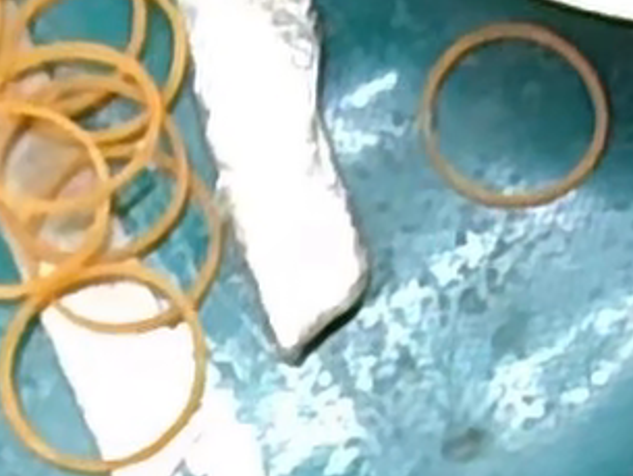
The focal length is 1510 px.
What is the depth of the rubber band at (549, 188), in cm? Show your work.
Edge pixels: (417, 115), (612, 115)
True span ≈ 3.3 cm
Span in pixels = 612 − 417 = 195 px
Depth = focal length × true span ÷ span in pixels = 1510 × 3.3 ÷ 195 = 25.6 cm
